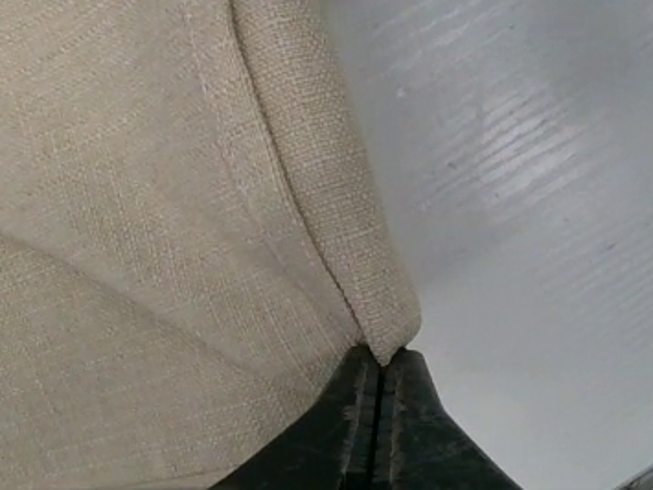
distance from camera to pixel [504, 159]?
19 cm
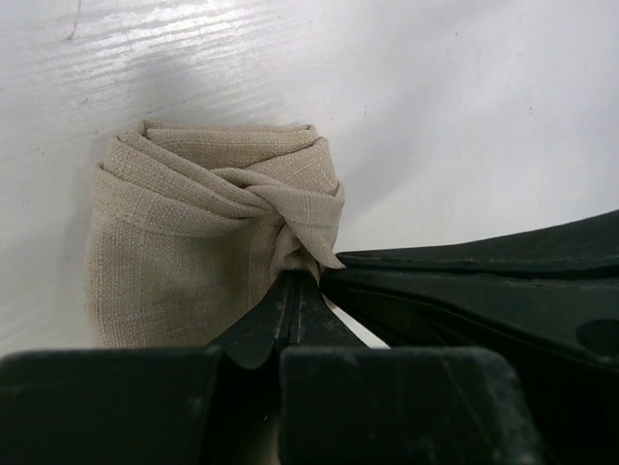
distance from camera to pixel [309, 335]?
8 cm
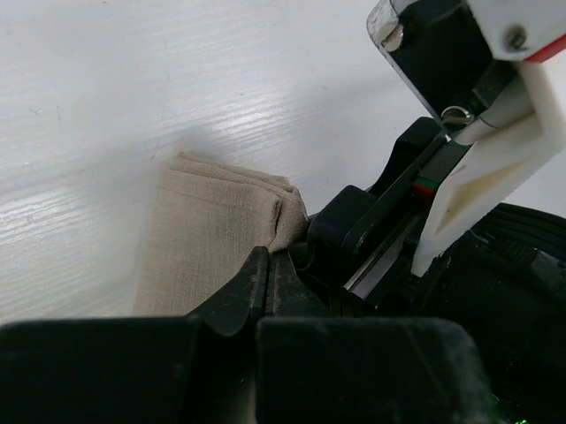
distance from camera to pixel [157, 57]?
19 cm
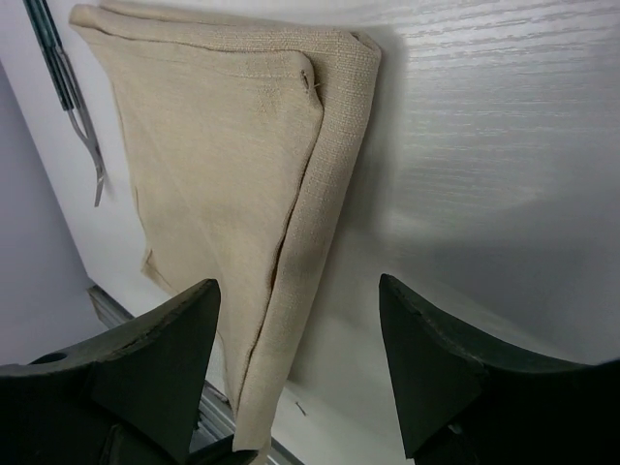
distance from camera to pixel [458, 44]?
11 cm
